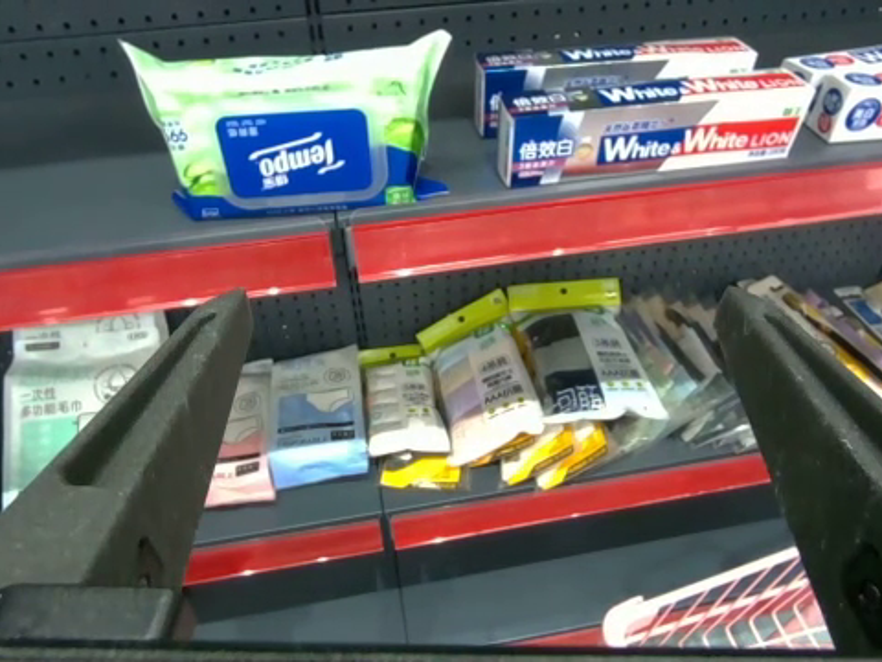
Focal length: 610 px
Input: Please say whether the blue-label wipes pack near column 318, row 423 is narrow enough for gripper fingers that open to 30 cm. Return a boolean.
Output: True
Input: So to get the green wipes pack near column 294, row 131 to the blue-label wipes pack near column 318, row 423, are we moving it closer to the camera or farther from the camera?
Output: Farther
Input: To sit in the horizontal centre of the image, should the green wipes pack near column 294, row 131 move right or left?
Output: Right
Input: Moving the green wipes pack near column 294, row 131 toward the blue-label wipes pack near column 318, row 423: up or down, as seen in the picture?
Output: Down
